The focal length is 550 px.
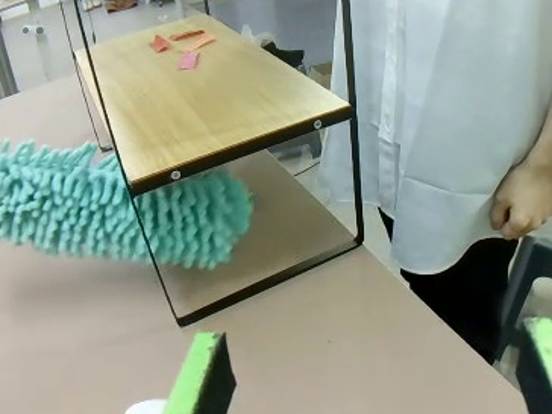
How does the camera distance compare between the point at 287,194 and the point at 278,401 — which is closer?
the point at 278,401

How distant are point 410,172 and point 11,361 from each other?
524 mm

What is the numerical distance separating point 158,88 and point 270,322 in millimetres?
266

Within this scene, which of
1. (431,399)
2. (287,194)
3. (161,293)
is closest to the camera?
(431,399)

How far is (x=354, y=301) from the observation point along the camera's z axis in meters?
0.506

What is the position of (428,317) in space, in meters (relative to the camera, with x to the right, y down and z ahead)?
(0.136, 0.101, 0.474)

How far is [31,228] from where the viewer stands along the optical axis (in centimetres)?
48.2

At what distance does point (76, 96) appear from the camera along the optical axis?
3.299 feet

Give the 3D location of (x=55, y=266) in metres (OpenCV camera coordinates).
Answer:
(-0.259, 0.070, 0.603)

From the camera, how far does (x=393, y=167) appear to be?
0.724 metres

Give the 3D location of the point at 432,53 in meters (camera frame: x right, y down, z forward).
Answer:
(0.177, -0.176, 0.590)

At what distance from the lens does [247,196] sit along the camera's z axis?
20.70 inches

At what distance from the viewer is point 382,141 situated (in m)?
0.718

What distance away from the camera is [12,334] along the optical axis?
0.523 metres

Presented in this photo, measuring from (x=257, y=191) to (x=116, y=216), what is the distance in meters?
0.222

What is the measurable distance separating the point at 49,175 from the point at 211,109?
16.5cm

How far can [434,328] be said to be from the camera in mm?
462

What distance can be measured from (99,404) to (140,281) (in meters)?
0.154

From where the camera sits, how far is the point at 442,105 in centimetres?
61.2

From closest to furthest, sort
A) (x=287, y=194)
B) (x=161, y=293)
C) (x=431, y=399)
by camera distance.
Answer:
(x=431, y=399), (x=161, y=293), (x=287, y=194)

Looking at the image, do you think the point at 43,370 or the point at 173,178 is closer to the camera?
the point at 173,178

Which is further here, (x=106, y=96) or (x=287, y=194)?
(x=287, y=194)

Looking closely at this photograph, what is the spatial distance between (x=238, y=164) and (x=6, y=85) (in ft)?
7.292
